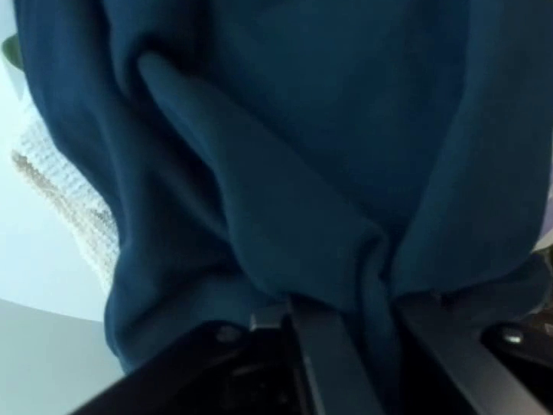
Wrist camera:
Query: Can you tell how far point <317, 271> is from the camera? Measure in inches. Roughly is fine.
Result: 5 in
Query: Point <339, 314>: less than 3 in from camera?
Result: no
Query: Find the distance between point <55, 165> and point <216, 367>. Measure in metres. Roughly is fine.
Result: 0.21 m
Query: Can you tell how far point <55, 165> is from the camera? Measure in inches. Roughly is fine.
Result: 11 in
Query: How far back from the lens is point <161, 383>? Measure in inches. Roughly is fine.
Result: 4 in
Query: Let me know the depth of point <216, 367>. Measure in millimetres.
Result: 104 mm
